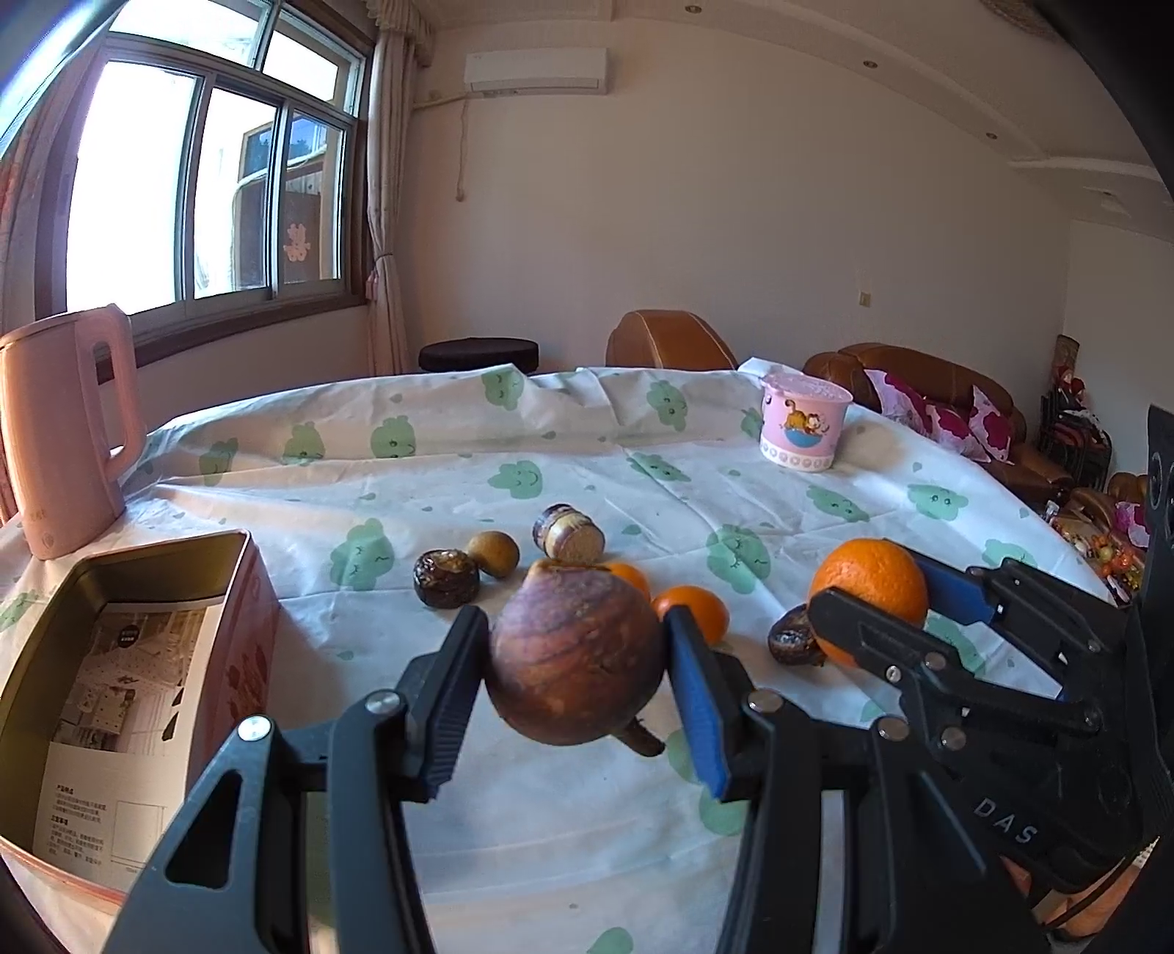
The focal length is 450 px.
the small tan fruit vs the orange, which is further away small tan fruit
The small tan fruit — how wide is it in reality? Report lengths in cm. 2.9
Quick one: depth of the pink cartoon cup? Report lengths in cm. 39.8
